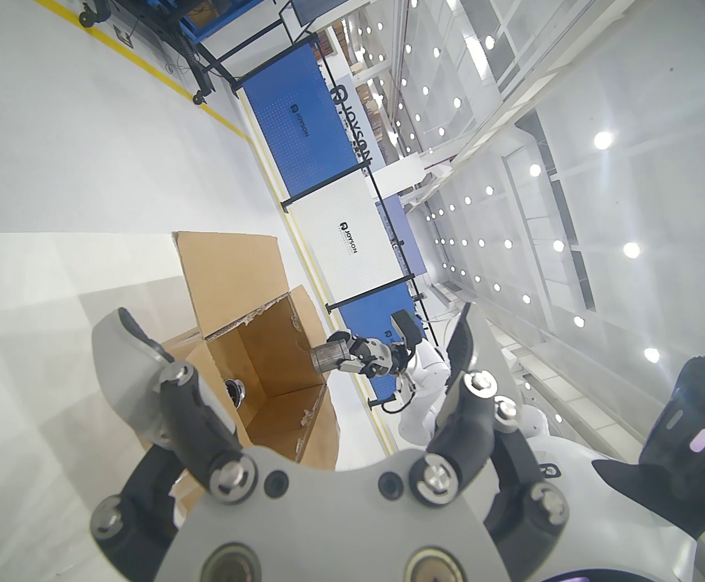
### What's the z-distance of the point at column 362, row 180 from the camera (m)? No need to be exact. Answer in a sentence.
It's 3.0 metres away.

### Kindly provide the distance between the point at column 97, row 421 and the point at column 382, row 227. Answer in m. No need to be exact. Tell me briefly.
3.0 metres or so.

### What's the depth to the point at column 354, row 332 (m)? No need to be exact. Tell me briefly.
Looks like 3.4 metres.

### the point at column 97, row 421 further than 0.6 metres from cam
No

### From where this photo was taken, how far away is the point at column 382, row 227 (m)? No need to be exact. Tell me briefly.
3.1 metres or so.

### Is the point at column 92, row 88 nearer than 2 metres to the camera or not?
Yes

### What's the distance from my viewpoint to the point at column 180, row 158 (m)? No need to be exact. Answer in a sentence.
I'd estimate 1.7 metres.

